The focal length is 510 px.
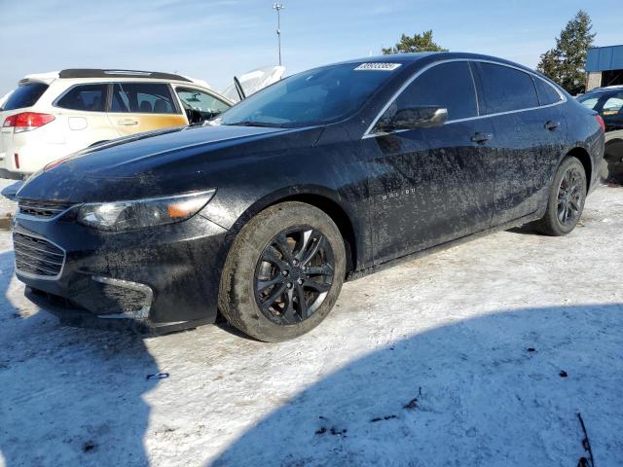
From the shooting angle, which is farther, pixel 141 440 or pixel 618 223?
pixel 618 223

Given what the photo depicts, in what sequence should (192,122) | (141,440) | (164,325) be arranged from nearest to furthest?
(141,440) → (164,325) → (192,122)

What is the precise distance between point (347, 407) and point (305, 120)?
5.75 feet

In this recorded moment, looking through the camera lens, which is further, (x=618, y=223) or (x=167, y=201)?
(x=618, y=223)

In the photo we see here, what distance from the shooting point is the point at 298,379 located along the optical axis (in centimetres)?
245

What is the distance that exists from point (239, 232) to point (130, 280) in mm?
554

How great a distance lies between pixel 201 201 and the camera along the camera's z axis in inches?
94.8

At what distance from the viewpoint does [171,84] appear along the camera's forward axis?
7402 mm

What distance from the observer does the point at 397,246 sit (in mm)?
3199

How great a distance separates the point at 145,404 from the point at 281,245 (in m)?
0.99

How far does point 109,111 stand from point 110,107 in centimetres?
6

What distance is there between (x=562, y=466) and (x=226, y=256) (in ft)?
5.36

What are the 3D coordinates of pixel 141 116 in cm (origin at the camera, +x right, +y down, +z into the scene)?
(-229, -158, 693)

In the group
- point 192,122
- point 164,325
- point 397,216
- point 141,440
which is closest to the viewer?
point 141,440

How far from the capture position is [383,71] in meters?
3.46

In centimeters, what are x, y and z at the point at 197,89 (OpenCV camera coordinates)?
(-173, -219, 779)

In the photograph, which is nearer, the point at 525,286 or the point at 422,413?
the point at 422,413

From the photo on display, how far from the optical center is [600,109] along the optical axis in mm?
8734

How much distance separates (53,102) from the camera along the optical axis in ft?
20.2

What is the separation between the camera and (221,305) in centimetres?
261

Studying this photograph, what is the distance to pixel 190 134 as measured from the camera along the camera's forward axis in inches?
126

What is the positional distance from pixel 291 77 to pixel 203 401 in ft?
9.05

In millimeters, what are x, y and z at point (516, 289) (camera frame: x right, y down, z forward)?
(1370, 374, 3441)
